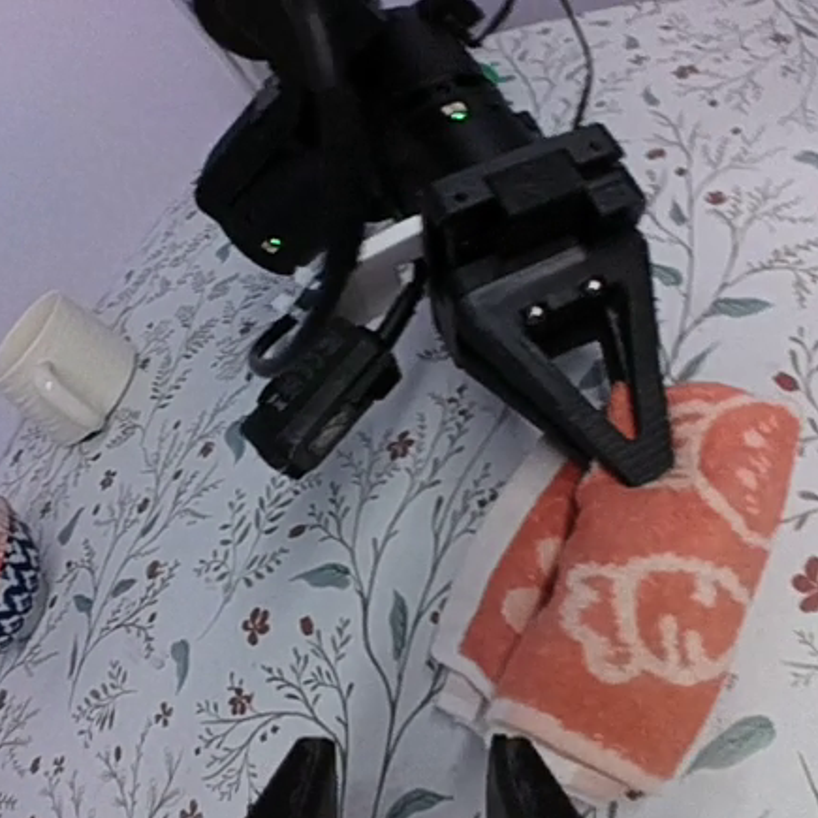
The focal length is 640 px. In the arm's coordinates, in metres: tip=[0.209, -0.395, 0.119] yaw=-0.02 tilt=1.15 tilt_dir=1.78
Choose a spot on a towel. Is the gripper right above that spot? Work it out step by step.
Towel: pixel (593, 640)
Where the gripper would land: (574, 802)
Error right in the image ≈ 0.019 m
Error up in the image ≈ 0.038 m
Image right, in the arm's axes = (cos(yaw), sin(yaw)) = (cos(-0.02), sin(-0.02)) = (1.000, -0.020)
Image up, in the arm's axes = (-sin(yaw), cos(yaw)) = (0.020, 1.000)
Move = error right · image right + error up · image up = 0.019 · (1.000, -0.020) + 0.038 · (0.020, 1.000) = (0.020, 0.038) m
Goal = tip + move = (0.209, -0.395) + (0.020, 0.038) = (0.229, -0.357) m
Length of the move = √(0.020² + 0.038²) = 0.043 m
Lined up (within 0.02 m)? 0.043 ≥ 0.02, so no
